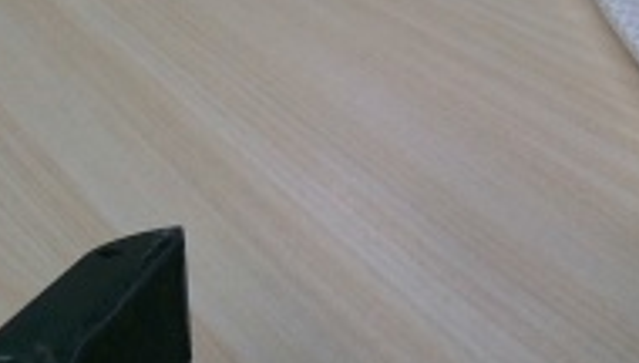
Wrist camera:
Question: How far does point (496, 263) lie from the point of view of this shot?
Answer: 0.147 metres

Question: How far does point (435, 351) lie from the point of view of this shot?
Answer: 0.137 metres

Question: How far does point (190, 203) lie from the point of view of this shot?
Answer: 0.169 metres

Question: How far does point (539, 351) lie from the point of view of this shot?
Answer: 0.134 metres

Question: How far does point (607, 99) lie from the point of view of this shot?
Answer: 0.170 metres

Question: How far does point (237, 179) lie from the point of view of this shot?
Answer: 0.171 metres

